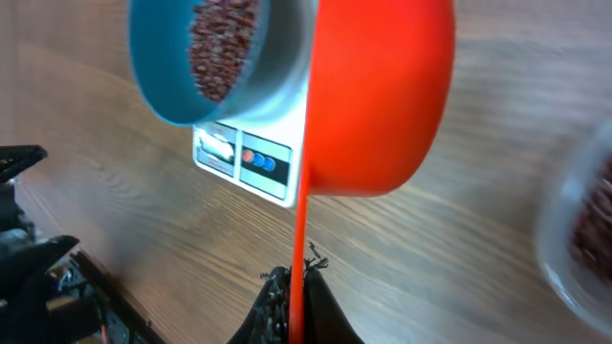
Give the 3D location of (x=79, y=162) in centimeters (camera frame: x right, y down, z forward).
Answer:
(-43.6, -1.5, 59.9)

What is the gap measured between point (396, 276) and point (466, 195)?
0.090 meters

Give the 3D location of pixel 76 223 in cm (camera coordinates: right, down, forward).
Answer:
(-46.5, 10.7, 62.8)

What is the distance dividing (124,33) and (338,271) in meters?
0.473

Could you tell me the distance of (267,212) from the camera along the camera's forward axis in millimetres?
339

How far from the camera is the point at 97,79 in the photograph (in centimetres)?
53.5

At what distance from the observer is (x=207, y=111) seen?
0.281 m

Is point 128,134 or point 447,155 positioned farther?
point 128,134

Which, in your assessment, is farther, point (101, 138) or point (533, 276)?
point (101, 138)

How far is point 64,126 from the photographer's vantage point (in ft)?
2.057

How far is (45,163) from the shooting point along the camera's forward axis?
70.0 cm

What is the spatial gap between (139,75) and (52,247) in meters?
0.159

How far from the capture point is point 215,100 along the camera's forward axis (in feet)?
0.947

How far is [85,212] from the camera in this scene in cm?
60.1

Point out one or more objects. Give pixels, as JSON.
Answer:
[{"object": "orange scoop", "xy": [378, 96]}]

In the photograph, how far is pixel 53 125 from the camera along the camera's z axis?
2.161 ft

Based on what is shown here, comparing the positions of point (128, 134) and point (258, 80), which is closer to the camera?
point (258, 80)

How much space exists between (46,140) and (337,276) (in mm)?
741
